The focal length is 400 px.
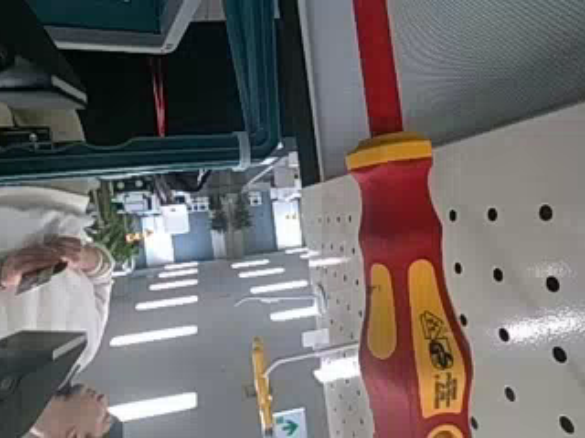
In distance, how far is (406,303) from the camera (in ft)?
0.35

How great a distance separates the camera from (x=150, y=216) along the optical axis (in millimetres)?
5026

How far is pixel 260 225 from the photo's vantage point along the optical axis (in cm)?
535.3

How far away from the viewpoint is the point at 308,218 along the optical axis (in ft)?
1.60

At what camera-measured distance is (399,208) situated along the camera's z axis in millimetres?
108

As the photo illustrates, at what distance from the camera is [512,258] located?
18.4 centimetres

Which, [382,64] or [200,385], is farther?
[200,385]

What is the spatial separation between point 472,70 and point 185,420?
3.30 m

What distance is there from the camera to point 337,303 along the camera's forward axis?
1.381 ft

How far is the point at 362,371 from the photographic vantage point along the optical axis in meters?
0.12

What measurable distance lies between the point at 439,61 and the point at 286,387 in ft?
10.57

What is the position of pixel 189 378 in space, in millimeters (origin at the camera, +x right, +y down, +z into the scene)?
(-888, 1379, 3331)

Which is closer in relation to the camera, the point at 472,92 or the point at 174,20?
the point at 472,92

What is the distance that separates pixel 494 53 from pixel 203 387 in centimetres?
348.6

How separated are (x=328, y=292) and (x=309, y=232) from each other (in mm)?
81

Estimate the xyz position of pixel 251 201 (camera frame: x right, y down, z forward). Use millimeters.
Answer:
(-558, -231, 5311)

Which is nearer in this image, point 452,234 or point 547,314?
point 547,314
